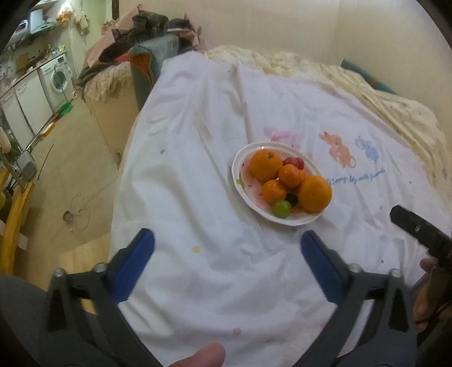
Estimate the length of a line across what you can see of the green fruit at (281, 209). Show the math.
Physical size ≈ 3.3 cm
Edge pixels: (271, 209), (291, 209)
Size in the image = 291 − 271 = 20 px
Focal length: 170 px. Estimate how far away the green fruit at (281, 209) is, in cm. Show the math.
Depth = focal length × physical size ÷ size in the image = 170 × 3.3 ÷ 20 = 28.1 cm
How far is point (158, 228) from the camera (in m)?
0.22
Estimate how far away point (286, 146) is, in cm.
37.1
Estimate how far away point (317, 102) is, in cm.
57.3
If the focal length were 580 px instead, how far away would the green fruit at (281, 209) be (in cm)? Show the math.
Depth = focal length × physical size ÷ size in the image = 580 × 3.3 ÷ 20 = 95.7 cm
